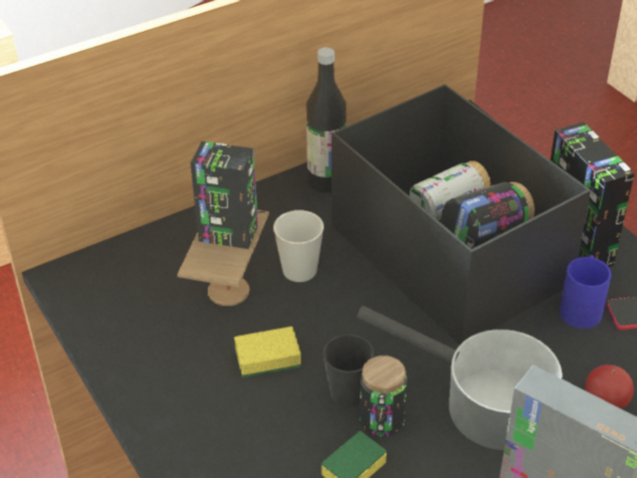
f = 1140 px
Q1. Which object has the greater depth, the sponge @ (354, 458) or the spot at pixel (377, 154)? Format: JSON
A1. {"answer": "spot at pixel (377, 154)"}

Q2. The jar @ (382, 396) vs the bottle @ (323, 121): is the first one nearer the camera? Format: JSON
A2. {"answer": true}

Q3. When you look at this photo, can you tell me which of the two, the spot at pixel (155, 164) or the spot at pixel (624, 51), is positioned farther away from the camera that took it? Format: JSON
A3. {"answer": "spot at pixel (624, 51)"}

